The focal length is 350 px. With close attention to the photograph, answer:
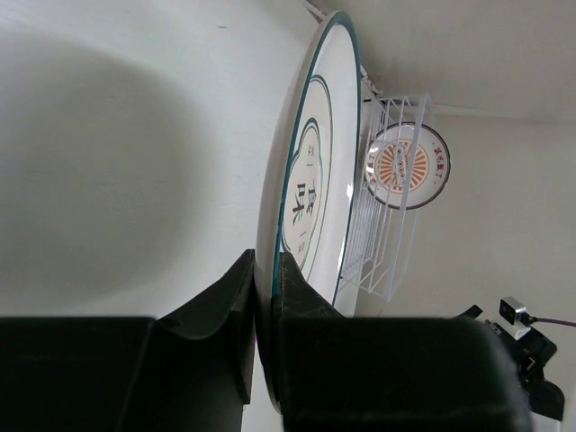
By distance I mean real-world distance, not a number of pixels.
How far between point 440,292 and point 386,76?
63.3 centimetres

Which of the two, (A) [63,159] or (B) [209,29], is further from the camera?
(B) [209,29]

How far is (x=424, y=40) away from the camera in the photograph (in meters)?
0.55

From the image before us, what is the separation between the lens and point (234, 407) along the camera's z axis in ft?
0.28

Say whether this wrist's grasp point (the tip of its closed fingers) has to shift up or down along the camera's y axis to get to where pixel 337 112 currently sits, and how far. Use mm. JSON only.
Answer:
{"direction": "up", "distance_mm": 75}

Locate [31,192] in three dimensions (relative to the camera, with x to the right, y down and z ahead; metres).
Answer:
(-0.124, -0.014, 0.174)

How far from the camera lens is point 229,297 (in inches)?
3.68

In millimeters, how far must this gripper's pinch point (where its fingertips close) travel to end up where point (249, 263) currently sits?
25

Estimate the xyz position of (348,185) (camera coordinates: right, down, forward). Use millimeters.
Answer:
(45, -23, 237)

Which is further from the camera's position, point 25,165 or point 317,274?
point 317,274

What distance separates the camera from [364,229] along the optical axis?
907mm

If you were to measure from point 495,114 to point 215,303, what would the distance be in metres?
1.01

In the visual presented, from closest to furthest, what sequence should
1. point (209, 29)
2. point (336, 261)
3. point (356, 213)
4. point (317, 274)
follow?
point (317, 274) → point (336, 261) → point (209, 29) → point (356, 213)

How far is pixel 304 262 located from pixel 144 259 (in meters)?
0.13

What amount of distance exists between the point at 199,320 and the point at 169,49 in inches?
8.62

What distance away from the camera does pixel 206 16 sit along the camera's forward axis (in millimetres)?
265

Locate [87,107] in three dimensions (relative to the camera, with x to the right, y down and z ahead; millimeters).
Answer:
(-106, -61, 191)

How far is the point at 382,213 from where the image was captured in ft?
3.45

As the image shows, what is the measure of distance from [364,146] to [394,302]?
550 millimetres

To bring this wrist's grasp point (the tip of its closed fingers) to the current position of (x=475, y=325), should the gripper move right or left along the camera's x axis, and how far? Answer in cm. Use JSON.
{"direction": "right", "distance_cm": 2.4}

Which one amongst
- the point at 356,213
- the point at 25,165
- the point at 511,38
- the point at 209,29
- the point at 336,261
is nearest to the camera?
the point at 25,165

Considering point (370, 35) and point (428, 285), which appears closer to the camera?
point (370, 35)

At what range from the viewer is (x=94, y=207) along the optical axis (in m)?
0.21

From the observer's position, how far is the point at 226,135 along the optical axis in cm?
31.5

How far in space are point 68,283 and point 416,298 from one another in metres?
1.01

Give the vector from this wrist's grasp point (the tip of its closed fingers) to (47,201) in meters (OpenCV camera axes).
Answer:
(-0.116, -0.026, 0.033)

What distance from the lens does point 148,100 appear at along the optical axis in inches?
8.89
